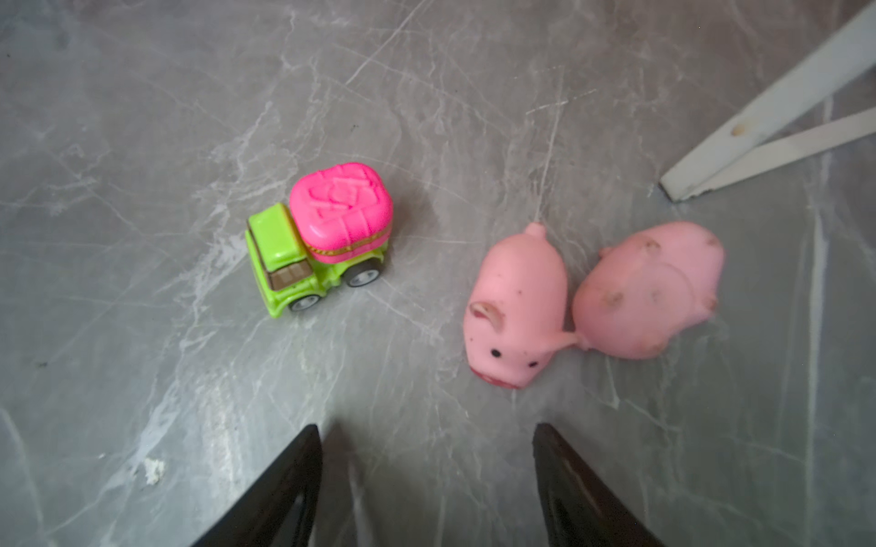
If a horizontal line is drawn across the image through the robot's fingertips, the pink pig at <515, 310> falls above it.
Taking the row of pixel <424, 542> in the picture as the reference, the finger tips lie above it.
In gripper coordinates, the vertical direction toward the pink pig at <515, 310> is up.
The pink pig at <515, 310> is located 0.046 m from the end effector's fingertips.
